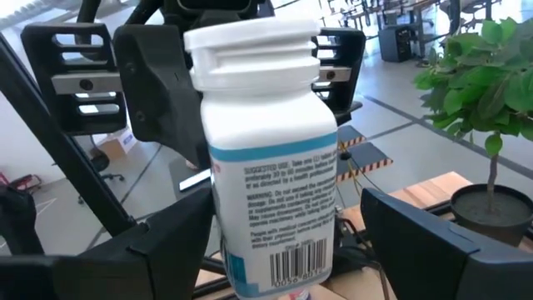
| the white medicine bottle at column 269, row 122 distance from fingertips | 4.2 cm |
